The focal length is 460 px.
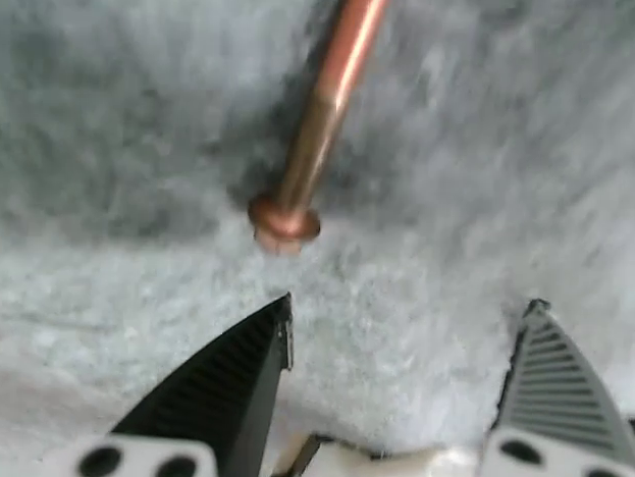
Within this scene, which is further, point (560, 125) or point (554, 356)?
point (560, 125)

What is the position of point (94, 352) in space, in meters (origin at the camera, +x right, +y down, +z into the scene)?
(-0.089, 0.045, 0.184)

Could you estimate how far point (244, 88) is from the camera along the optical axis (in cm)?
11.0

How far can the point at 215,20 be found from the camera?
0.099m

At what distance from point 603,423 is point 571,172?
0.258 feet

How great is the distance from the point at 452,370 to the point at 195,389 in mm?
144

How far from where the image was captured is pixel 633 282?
0.561ft

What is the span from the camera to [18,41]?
10.1 cm

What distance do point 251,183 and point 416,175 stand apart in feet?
0.156

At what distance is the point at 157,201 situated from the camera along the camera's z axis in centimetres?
13.4

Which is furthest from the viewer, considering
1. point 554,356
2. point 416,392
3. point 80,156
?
point 416,392

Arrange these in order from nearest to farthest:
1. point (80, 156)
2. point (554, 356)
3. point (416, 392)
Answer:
point (554, 356) → point (80, 156) → point (416, 392)

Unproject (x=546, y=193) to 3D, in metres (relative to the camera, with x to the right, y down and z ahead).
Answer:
(0.069, -0.014, 0.139)

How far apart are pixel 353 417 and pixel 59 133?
7.27 inches

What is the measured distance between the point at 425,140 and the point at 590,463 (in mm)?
82

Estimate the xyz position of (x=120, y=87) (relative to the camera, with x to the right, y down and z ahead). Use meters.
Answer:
(-0.047, -0.036, 0.109)

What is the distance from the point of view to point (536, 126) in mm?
123

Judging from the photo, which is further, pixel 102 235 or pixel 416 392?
pixel 416 392

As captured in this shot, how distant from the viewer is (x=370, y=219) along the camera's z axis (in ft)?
0.468

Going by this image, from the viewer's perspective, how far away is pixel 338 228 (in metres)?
0.144

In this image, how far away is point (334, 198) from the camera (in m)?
0.136

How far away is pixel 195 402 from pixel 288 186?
0.060 metres

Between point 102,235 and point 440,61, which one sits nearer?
point 440,61
